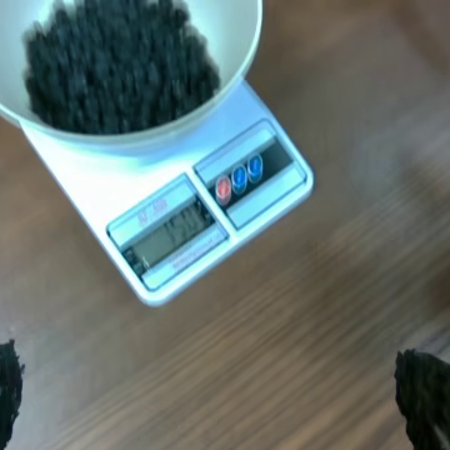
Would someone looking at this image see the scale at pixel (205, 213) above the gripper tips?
Yes.
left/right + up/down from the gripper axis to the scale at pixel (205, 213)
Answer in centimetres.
Left by 0.9cm, down by 4.4cm.
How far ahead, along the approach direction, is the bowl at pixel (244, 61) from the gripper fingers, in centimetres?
~15.4cm.
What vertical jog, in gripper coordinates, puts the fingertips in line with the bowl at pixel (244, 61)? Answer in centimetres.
Up by 5.6cm.
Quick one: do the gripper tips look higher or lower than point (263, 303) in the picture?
Lower.
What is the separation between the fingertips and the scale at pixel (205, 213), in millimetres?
~193mm.
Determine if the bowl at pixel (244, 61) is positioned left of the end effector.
No.
